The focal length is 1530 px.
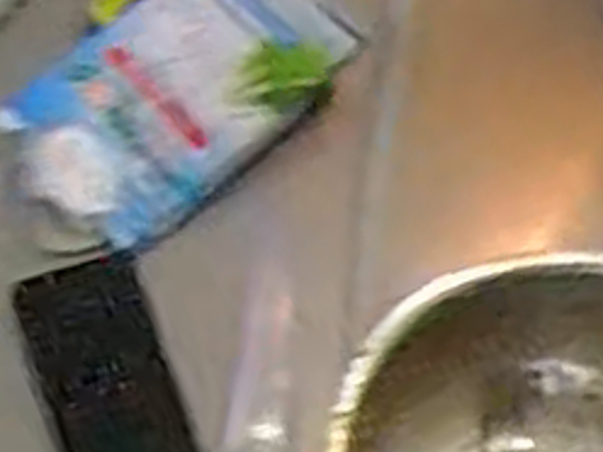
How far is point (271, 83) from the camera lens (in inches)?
36.05

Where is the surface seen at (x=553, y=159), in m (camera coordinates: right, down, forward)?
(0.189, -0.050, 1.144)

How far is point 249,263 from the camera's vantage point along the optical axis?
2.927ft

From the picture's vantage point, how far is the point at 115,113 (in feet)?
2.965

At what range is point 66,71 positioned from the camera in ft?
2.980

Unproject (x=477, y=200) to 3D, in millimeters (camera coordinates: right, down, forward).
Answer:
(134, -19, 1163)

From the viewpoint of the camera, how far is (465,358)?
861 millimetres

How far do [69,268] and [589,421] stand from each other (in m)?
0.314

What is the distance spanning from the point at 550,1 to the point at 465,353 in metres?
0.345

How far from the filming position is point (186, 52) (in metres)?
0.915

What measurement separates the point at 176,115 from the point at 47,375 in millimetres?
169

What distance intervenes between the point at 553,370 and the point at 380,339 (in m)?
0.135

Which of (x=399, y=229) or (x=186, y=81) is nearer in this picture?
(x=186, y=81)

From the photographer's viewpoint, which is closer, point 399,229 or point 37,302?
point 37,302

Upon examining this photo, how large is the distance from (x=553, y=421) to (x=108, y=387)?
253mm

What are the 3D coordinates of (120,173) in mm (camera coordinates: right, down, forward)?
(-107, -31, 905)

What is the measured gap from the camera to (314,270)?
88.6 cm

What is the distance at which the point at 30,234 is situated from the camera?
904 mm

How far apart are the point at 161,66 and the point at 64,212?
0.341 feet

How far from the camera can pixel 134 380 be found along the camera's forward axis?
0.873 meters
